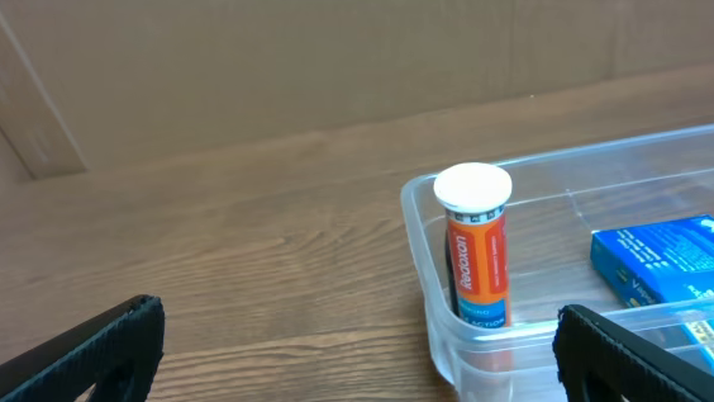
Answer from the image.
Say whether the orange tube @ (476, 250) is left of the gripper. Format: JSON
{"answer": false}
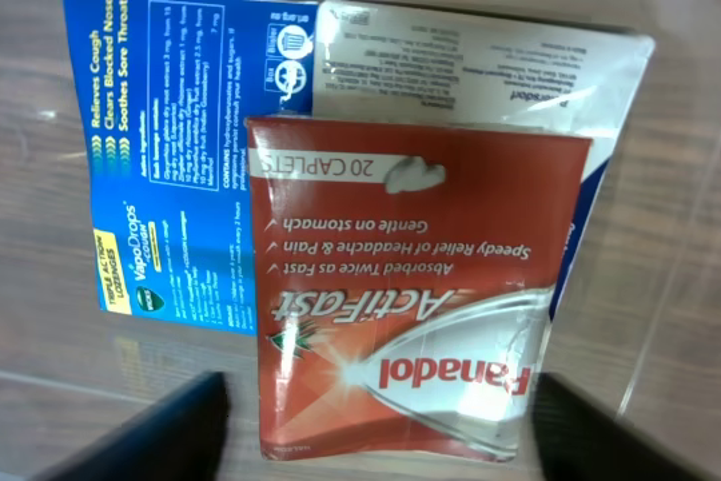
Say whether the blue box @ (164, 159) is left of the gripper. Format: JSON
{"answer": true}
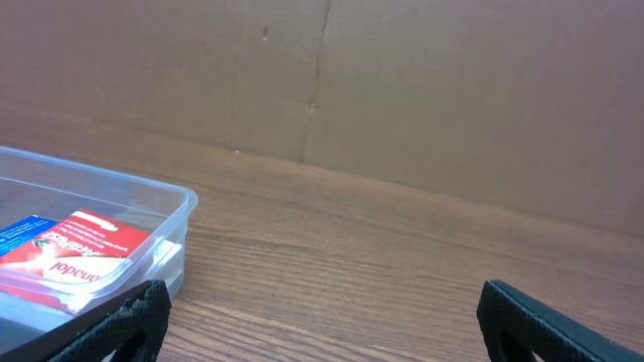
Say whether the red box @ (82, 250) is left of the gripper. Format: JSON
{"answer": true}
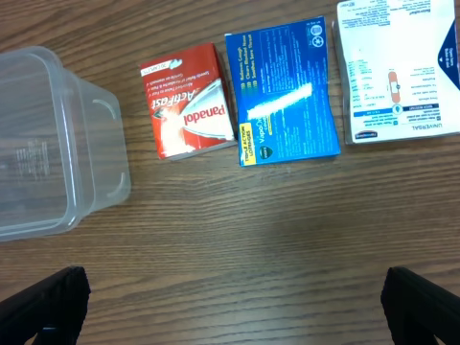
Say whether the red Panadol box @ (190, 113) is left of the gripper. Format: JSON
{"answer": true}
